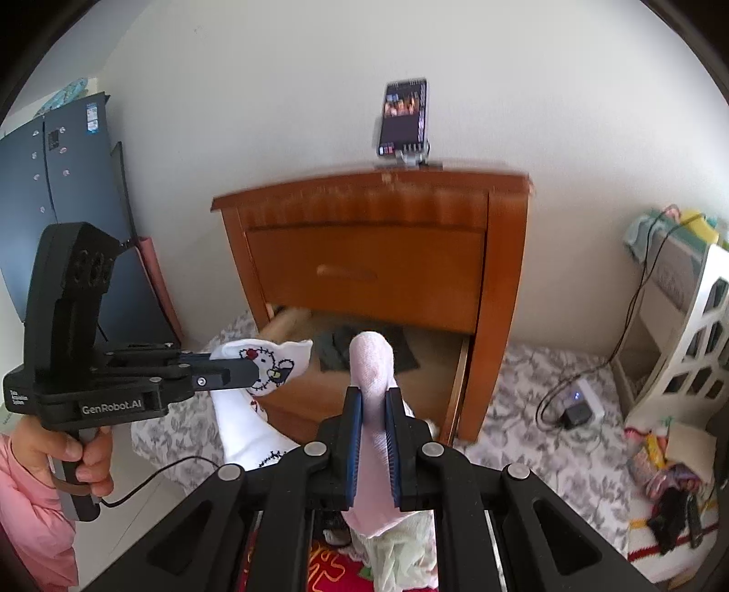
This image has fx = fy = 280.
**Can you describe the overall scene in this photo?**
A hand-held gripper is in use in a room with a wooden piece of furniture against a pale wall, its lower drawer pulled open. Soft fabric items are being handled in front of it, and a patterned sheet lies around it. A tall dark cabinet is on the left, and a white rack with assorted items is on the right.

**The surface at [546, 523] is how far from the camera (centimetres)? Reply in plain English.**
The range from the camera to the surface at [546, 523] is 5.0cm.

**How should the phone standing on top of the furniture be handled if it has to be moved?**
Hold it gently by its edges and take care not to drop it or pull on anything attached at its base.

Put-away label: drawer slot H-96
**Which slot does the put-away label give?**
The label gives slot H-96.

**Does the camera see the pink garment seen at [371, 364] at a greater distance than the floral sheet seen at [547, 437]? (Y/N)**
N.

